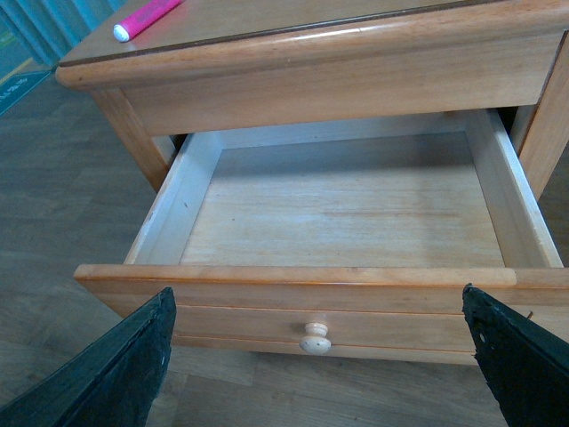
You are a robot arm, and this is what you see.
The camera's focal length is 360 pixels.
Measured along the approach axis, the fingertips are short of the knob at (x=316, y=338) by 110 millimetres.
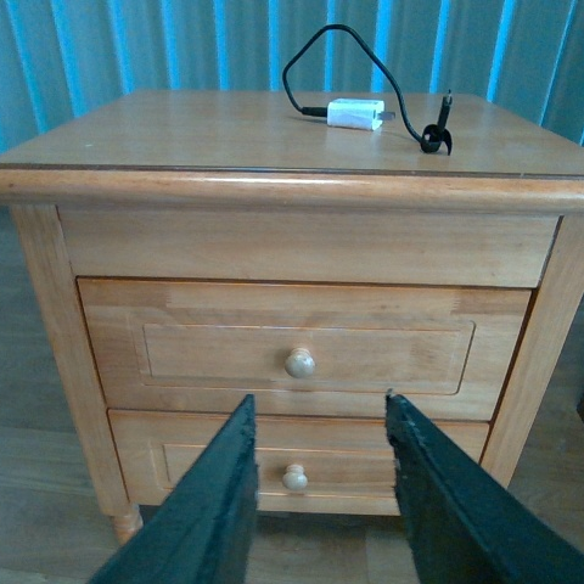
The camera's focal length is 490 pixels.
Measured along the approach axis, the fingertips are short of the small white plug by 384 millimetres.
